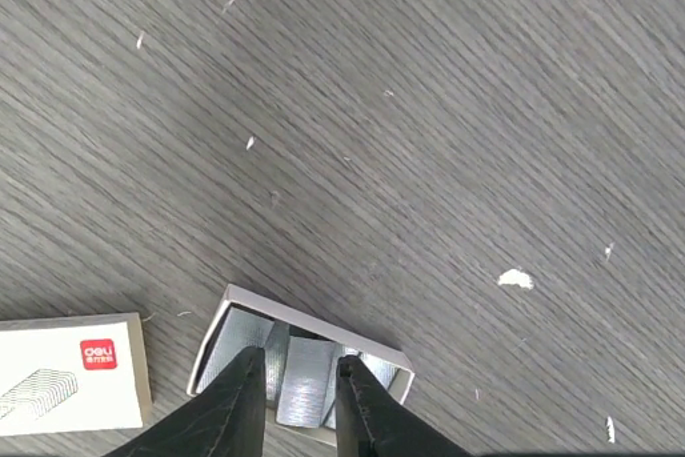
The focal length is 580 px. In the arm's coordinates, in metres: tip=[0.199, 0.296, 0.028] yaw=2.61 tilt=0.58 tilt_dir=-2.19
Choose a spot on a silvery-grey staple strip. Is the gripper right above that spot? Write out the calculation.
Silvery-grey staple strip: pixel (300, 409)
Spot straight below the gripper: (296, 350)
Offset right in the picture ≈ 0.001 m
Offset up in the picture ≈ -0.018 m
Picture right, in the arm's axes = (cos(yaw), sin(yaw)) = (cos(2.61), sin(2.61)) = (-0.862, 0.507)
Picture up, in the arm's axes = (-sin(yaw), cos(yaw)) = (-0.507, -0.862)
Move = offset right × picture right + offset up × picture up = 0.001 × (-0.862, 0.507) + (-0.018) × (-0.507, -0.862) = (0.008, 0.016) m
Goal = tip + move = (0.199, 0.296) + (0.008, 0.016) = (0.207, 0.312) m
Length of the move = √(0.008² + 0.016²) = 0.018 m
Lined up (within 0.02 m)? 0.018 < 0.02, so yes
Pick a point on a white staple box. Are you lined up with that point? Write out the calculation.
White staple box: pixel (21, 376)
Spot straight below the gripper: (296, 350)
Offset right in the picture ≈ -0.070 m
Offset up in the picture ≈ -0.003 m
Picture right, in the arm's axes = (cos(yaw), sin(yaw)) = (cos(2.61), sin(2.61)) = (-0.862, 0.507)
Picture up, in the arm's axes = (-sin(yaw), cos(yaw)) = (-0.507, -0.862)
Move = offset right × picture right + offset up × picture up = -0.070 × (-0.862, 0.507) + (-0.003) × (-0.507, -0.862) = (0.062, -0.033) m
Goal = tip + move = (0.199, 0.296) + (0.062, -0.033) = (0.261, 0.263) m
Length of the move = √(0.062² + (-0.033)²) = 0.070 m
Lined up (within 0.02 m)? 0.070 ≥ 0.02, so no
